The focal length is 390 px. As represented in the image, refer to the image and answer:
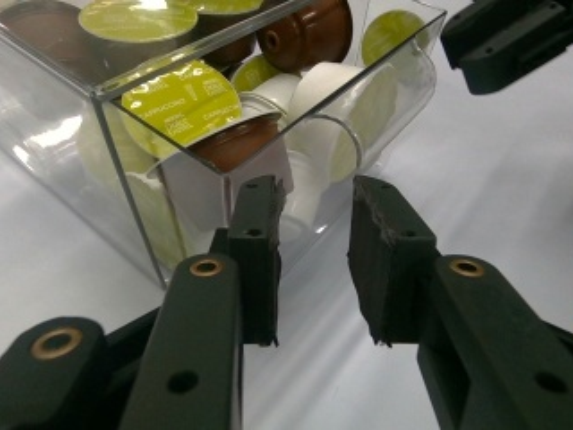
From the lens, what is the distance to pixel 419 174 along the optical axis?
256 mm

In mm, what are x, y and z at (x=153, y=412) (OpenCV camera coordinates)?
(-16, 23, 45)

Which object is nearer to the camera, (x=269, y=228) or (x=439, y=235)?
(x=269, y=228)

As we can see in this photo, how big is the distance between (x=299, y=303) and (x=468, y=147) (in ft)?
0.578

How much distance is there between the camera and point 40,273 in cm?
19.5

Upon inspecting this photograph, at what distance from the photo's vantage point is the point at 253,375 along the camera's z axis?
6.67 inches

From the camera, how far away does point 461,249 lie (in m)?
0.219

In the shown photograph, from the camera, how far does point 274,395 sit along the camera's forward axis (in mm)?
165

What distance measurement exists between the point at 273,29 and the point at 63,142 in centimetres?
11.2

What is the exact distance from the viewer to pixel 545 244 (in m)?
0.225

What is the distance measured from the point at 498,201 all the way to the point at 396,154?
0.234ft

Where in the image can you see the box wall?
(133, 223)

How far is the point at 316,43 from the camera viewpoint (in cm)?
19.3

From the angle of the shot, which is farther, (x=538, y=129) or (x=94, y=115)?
(x=538, y=129)

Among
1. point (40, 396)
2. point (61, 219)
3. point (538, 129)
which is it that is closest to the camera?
point (40, 396)

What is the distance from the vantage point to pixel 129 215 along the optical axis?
0.149 meters

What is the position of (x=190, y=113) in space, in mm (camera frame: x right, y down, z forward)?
(-40, -42, 163)
